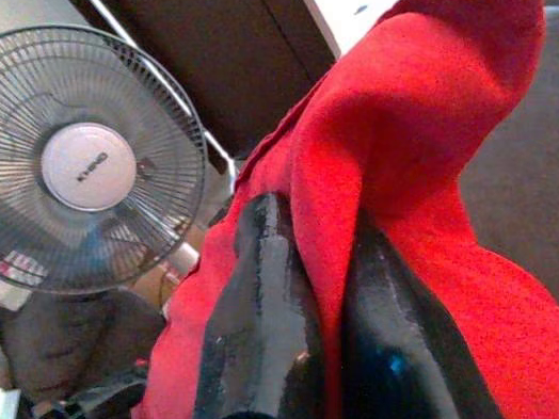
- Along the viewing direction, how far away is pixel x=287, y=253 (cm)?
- Pixel x=287, y=253 sits about 6.5 cm away.
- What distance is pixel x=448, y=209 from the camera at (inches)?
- Around 4.2 in.
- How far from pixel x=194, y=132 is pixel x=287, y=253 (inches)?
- They're about 21.9 in apart.
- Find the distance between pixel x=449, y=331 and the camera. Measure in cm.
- The camera is 5.7 cm from pixel x=449, y=331.
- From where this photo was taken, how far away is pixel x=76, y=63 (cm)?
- Estimated at 50.6 cm.
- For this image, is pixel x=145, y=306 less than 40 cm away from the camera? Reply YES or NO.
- NO
